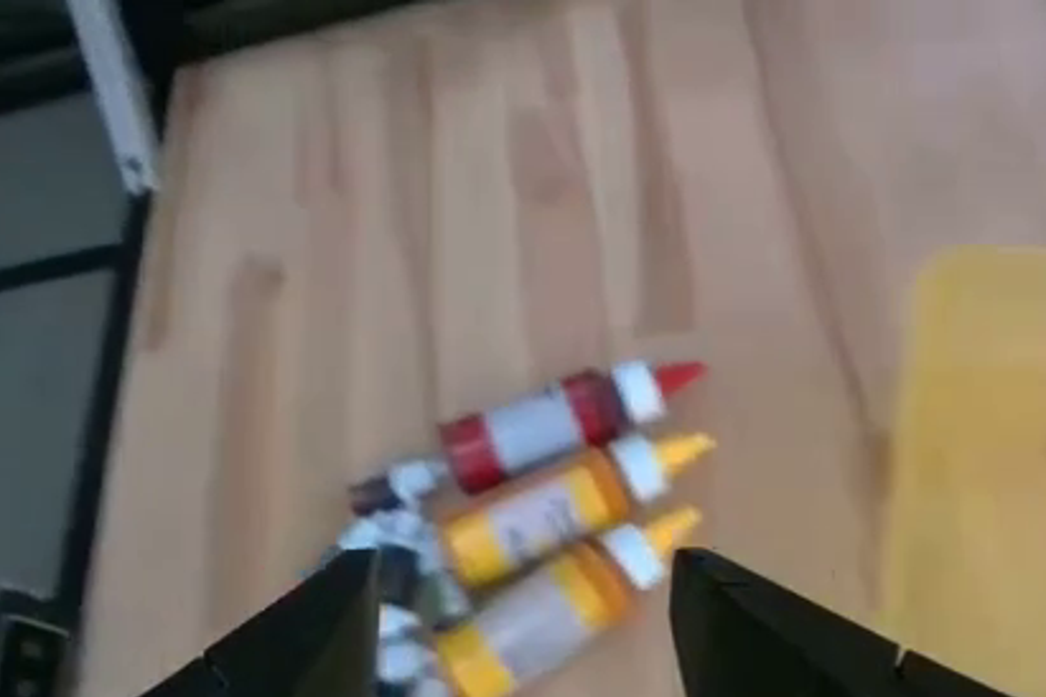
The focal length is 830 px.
distance camera to the yellow-orange bottle at <561, 606>: 32 cm.
the yellow-orange bottle at <561, 606> width across: 3 cm.
physical length of the red bottle at <505, 441>: 12 cm.
the red bottle at <505, 441> grasp width: 3 cm.
camera depth of the white cap at <634, 377>: 36 cm.
estimated depth of the red bottle at <505, 441>: 36 cm.
